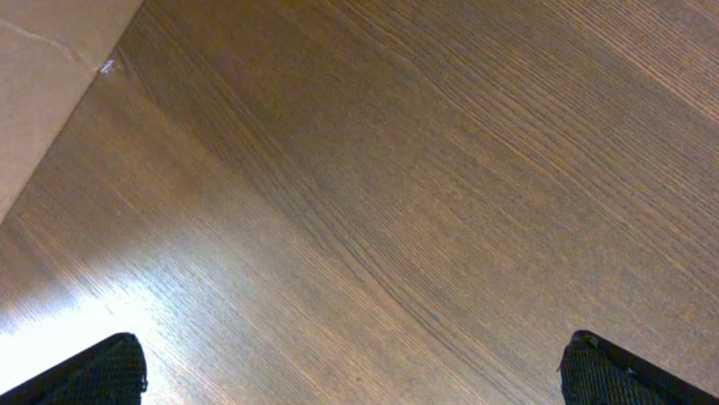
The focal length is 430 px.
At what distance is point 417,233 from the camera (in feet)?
1.202

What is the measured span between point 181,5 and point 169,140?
0.133 meters

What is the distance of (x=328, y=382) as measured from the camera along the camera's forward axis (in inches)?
15.16

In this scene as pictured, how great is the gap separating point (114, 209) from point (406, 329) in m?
0.317

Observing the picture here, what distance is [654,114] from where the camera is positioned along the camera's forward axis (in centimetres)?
32.6

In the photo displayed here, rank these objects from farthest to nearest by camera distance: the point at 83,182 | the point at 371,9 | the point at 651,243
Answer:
1. the point at 83,182
2. the point at 371,9
3. the point at 651,243

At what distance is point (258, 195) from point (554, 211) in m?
0.258

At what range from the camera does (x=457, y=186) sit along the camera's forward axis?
0.359 meters

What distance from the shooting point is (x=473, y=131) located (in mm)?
356

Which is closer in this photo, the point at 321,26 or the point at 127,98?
the point at 321,26

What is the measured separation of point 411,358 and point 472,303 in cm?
7.1

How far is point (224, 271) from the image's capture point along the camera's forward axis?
0.407 meters

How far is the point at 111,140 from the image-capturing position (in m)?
0.435

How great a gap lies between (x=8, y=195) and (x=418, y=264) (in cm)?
44.2

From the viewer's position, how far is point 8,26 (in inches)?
13.80

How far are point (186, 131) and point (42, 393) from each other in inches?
15.04

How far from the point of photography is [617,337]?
0.332 meters

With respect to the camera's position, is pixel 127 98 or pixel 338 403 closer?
pixel 338 403

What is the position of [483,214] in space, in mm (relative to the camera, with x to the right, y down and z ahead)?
(103, 10, 354)

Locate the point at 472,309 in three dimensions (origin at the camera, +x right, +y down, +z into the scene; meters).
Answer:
(0.094, 0.090, 0.356)

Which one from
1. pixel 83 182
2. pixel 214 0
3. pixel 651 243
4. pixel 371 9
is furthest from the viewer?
pixel 83 182

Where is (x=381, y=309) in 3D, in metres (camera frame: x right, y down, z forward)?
(0.019, 0.094, 0.374)

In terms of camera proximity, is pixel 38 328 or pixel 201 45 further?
pixel 38 328
